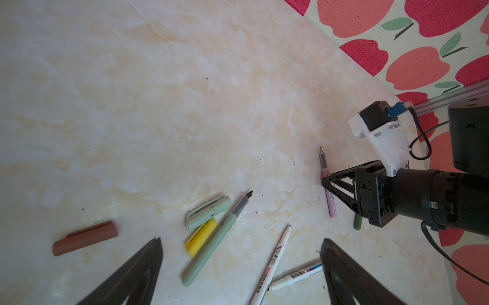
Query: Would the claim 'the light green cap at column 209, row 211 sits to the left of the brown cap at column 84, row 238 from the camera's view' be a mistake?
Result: Yes
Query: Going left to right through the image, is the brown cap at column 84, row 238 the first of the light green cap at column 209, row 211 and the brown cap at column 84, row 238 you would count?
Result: Yes
